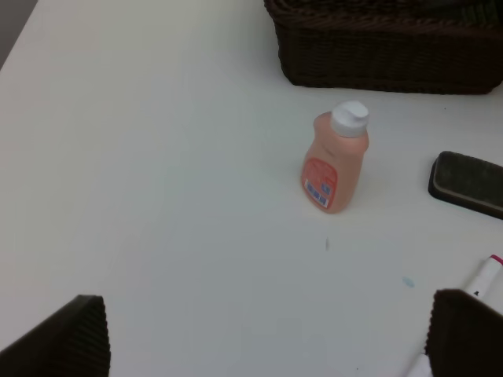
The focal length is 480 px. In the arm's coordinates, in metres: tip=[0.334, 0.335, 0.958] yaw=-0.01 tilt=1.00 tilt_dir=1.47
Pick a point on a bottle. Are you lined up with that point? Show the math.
Bottle: at (335, 161)
Spot straight below the gripper: below the image
Error right in the image: about 0.085 m
Error up in the image: about 0.187 m
Image right, in the arm's axes = (cos(yaw), sin(yaw)) = (cos(-0.01), sin(-0.01)) = (1.000, -0.010)
Image up, in the arm's axes = (-sin(yaw), cos(yaw)) = (0.010, 1.000)
Move = error right * image right + error up * image up = 0.085 * (1.000, -0.010) + 0.187 * (0.010, 1.000) = (0.087, 0.186) m
Goal = tip + move = (0.334, 0.335) + (0.087, 0.186) = (0.421, 0.521) m
Length of the move = sqrt(0.087^2 + 0.186^2) = 0.205 m
Lined up (within 0.02 m)? 0.205 >= 0.02, so no
